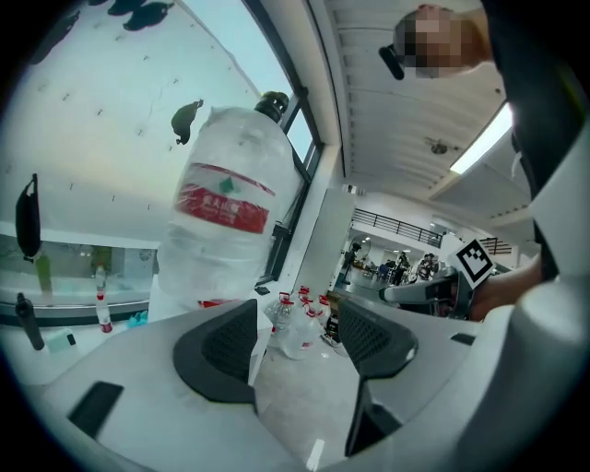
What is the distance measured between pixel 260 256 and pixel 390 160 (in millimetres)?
2824

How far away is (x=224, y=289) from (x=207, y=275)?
0.172ft

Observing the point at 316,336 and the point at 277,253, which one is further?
the point at 277,253

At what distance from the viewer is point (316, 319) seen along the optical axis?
111.2 cm

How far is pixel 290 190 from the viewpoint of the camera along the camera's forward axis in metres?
1.615

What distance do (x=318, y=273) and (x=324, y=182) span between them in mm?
1239

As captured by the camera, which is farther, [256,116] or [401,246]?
[401,246]

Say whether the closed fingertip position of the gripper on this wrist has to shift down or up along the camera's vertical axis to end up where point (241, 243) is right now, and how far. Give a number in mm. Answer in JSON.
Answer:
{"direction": "up", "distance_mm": 33}

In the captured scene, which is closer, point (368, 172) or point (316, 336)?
point (316, 336)

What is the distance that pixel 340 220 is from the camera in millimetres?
1750

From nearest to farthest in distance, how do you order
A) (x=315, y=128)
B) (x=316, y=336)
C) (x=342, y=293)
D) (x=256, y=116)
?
(x=256, y=116)
(x=316, y=336)
(x=315, y=128)
(x=342, y=293)

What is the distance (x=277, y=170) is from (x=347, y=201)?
164.7 cm

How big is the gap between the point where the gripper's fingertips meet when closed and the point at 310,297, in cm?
178.9

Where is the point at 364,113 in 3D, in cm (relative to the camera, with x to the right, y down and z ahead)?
(86.6, -158.4, 139.7)

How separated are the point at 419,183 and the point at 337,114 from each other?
2239 mm

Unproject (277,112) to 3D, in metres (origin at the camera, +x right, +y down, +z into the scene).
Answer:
(-0.062, -0.343, 0.316)

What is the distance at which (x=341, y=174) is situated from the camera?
2538 mm

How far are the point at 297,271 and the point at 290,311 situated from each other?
669mm

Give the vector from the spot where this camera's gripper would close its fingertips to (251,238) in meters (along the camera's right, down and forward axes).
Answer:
(-0.107, -0.044, 0.170)

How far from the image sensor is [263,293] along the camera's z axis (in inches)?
55.05

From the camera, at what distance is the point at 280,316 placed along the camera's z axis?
1.142 meters

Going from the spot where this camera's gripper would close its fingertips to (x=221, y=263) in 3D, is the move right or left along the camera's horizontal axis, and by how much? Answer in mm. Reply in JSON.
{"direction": "left", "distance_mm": 157}

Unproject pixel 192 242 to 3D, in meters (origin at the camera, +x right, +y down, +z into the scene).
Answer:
(-0.191, 0.017, 0.213)

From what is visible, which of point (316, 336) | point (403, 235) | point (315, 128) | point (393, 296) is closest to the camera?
point (393, 296)

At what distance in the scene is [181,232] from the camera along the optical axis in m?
0.208

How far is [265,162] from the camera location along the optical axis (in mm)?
258

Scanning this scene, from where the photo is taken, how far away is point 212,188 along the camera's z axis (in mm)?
215
